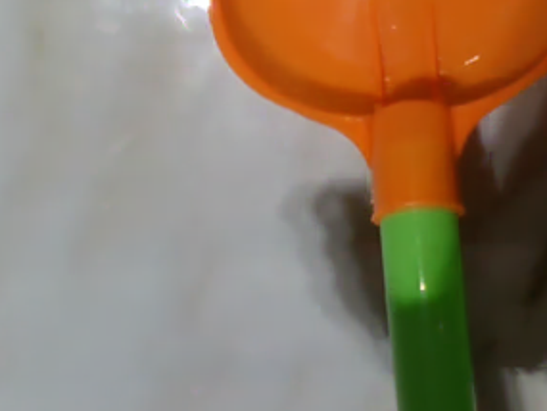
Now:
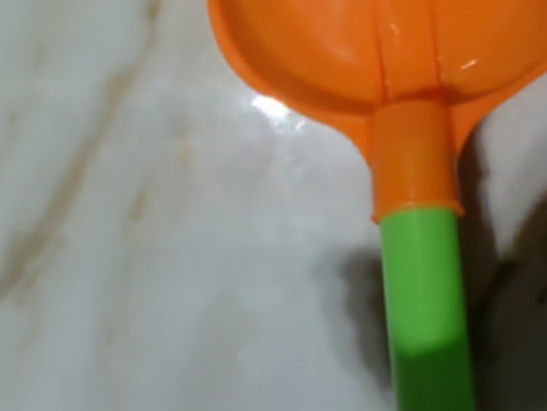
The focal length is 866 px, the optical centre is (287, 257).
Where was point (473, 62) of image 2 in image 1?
moved
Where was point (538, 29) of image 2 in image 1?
moved
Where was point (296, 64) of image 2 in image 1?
moved
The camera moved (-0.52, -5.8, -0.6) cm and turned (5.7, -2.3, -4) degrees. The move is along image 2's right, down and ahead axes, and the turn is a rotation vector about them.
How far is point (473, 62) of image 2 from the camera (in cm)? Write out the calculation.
In image 1: it moved, so can't triangulate
Depth ≈ 20.1 cm
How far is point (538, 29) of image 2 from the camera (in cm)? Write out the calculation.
In image 1: it moved, so can't triangulate
Depth ≈ 19.7 cm
